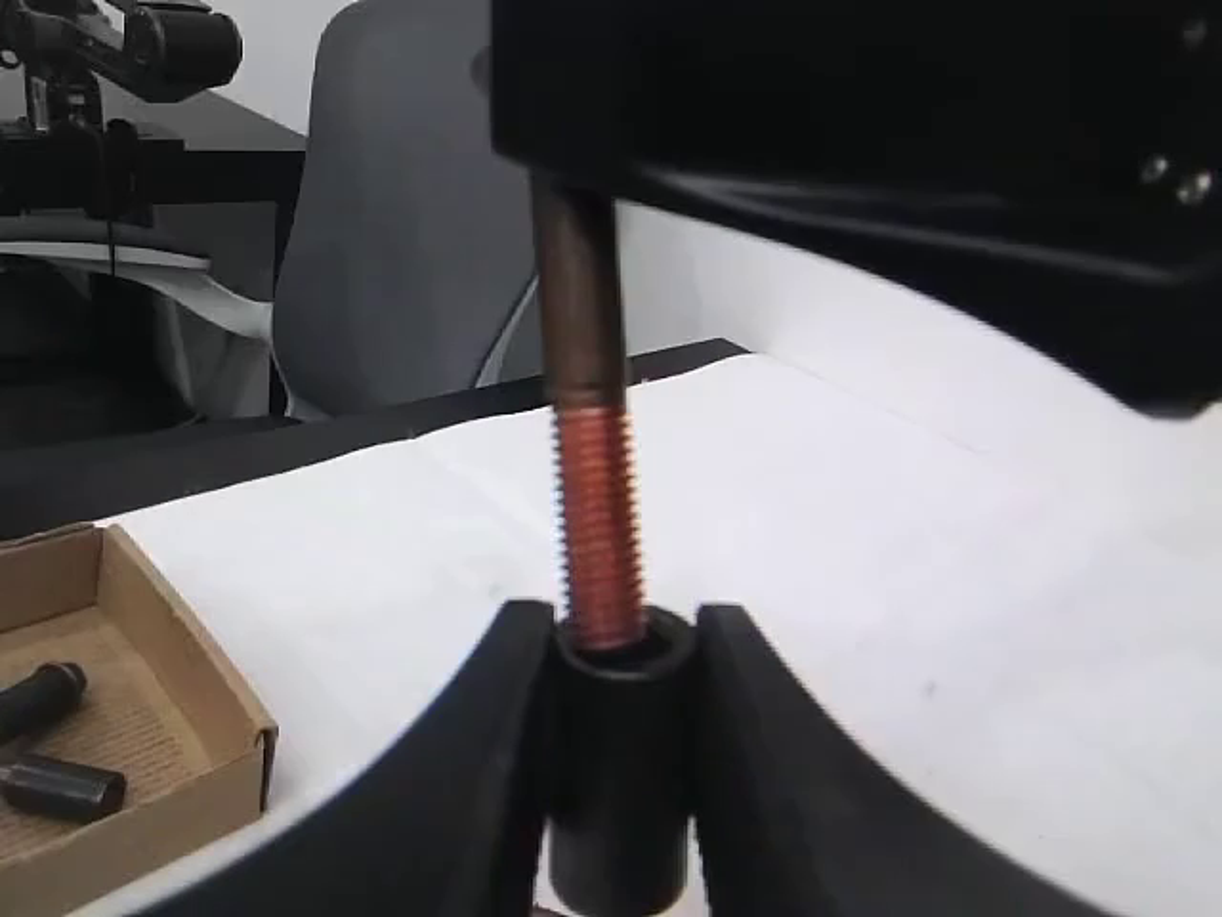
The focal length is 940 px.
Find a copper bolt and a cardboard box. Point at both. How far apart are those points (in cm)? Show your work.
Copper bolt: at (594, 476), depth ≈ 10.0 cm
Cardboard box: at (182, 671), depth ≈ 37.3 cm
Gap in the image plane ≈ 19.1 cm
Depth gap = 37.3 - 10.0 = 27.3 cm
Total distance = √(gap in the image plane² + depth gap²) = √(19.1² + 27.3²) = 33.3 cm
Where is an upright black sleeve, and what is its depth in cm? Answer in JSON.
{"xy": [621, 786], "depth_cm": 10.1}
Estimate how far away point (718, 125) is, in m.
0.09
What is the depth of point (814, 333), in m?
0.85
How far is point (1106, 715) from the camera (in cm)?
47.6
